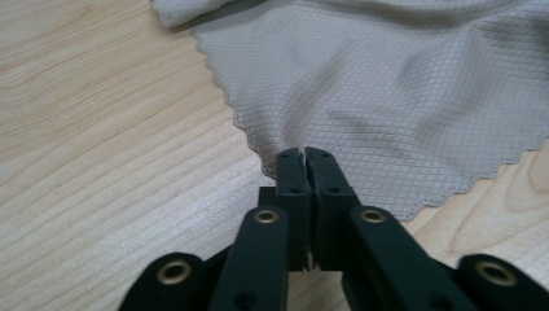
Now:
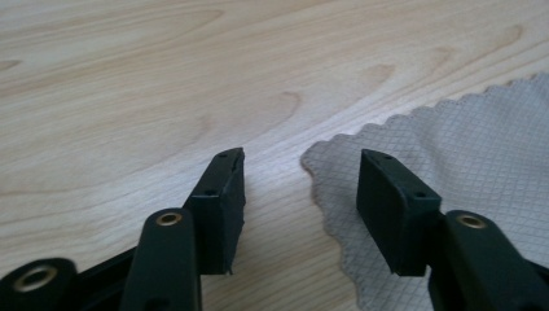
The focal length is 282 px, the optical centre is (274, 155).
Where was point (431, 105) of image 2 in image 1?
out of view
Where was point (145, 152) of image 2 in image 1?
[44, 28]
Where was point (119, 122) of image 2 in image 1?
[25, 17]
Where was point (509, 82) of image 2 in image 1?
out of view
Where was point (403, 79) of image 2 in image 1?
out of view
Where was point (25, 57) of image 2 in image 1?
out of view
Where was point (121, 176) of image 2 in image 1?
[26, 42]
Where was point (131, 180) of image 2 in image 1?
[34, 43]
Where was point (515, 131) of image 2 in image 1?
out of view
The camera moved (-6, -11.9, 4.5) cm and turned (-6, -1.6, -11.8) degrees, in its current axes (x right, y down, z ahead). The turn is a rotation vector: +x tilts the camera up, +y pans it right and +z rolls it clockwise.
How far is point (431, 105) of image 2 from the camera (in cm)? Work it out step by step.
Same point in image 1: out of view, so can't triangulate
Depth ≈ 13.2 cm
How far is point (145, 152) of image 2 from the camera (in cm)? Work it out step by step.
Same point in image 1: (44, 28)
Lens distortion: small
Corrected for the turn = (44, 28) rotated by (6, 1.6, 11.8) degrees = (78, -53)
Disparity in y = -53 − 152 = -205 px
Pixels from centre = -53 − 155 = -208 px
Depth = (focal length × move down − pixels from centre × move ahead) / disparity = (282 × (-11.9) − (-208) × 4.5) / (-205) = (-3355.8 − (-936)) / (-205) = -2419.8 / (-205) = 11.8 cm
